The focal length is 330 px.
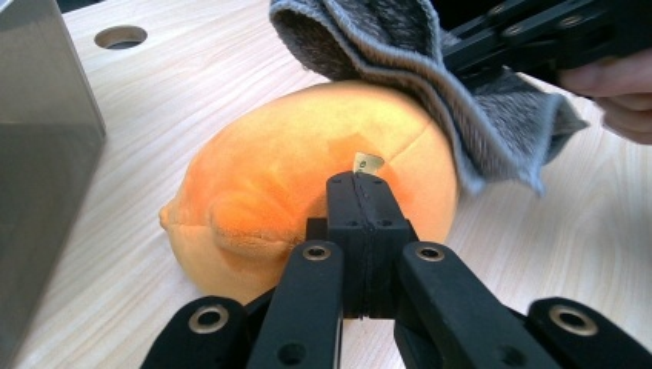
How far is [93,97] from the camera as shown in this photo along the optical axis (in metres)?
0.233

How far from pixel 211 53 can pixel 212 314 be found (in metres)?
0.336

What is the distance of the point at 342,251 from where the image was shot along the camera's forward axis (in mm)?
73

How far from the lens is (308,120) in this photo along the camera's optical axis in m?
0.138

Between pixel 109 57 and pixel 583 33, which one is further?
pixel 109 57

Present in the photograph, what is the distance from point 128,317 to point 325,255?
158mm

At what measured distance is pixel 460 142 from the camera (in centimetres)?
15.5

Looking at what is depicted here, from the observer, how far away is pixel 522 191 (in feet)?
0.854

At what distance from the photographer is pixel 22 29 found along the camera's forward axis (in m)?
0.160

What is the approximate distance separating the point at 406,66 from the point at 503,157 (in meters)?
0.061

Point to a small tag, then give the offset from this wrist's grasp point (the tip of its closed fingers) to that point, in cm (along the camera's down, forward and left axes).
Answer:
(368, 163), offset (-1.5, 0.8, -0.6)

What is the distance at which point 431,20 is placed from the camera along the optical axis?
146 mm

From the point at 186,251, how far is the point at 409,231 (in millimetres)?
93

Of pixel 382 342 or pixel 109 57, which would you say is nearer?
pixel 382 342

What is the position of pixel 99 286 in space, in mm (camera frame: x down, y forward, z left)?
(57, 185, 127)

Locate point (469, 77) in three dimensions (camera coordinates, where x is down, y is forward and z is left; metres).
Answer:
(-0.055, 0.171, -0.074)

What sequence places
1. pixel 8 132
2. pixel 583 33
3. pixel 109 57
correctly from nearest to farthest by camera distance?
pixel 583 33
pixel 8 132
pixel 109 57

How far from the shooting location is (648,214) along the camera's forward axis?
0.258m
